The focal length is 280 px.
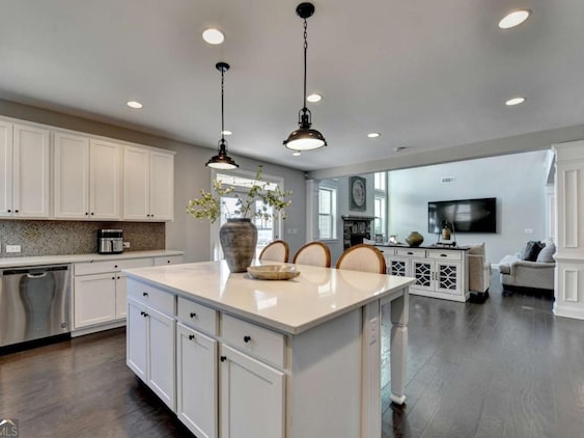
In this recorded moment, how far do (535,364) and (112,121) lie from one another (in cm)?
529

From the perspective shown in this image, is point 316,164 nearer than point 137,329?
No

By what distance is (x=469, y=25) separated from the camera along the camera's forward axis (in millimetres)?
1883

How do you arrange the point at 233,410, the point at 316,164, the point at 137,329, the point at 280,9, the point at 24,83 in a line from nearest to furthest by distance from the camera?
the point at 233,410 < the point at 280,9 < the point at 137,329 < the point at 24,83 < the point at 316,164

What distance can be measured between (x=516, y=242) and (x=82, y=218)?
10052 millimetres

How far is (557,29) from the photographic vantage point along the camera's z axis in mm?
1932

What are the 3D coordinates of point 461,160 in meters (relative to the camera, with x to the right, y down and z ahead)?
(2.77, -0.97, 4.72)

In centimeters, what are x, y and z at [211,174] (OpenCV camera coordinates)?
(-140, -76, 481)

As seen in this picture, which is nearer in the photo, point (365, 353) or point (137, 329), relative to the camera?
point (365, 353)

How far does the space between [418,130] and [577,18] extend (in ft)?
6.77

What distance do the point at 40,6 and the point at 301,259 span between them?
8.60ft

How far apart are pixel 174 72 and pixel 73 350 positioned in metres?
2.88

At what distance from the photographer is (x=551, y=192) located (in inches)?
291

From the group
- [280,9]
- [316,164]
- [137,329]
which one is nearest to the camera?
[280,9]

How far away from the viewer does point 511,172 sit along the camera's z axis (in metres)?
8.27

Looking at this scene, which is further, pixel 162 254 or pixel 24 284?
pixel 162 254

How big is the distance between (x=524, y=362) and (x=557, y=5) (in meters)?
2.79

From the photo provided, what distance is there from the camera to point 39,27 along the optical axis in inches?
72.4

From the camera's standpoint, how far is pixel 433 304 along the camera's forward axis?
4610mm

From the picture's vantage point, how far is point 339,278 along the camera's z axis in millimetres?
1975

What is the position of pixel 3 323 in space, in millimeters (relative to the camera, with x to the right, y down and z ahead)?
(-2775, 1001, 2625)

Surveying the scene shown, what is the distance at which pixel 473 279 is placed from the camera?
4.98 meters

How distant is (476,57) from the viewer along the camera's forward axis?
2.25m
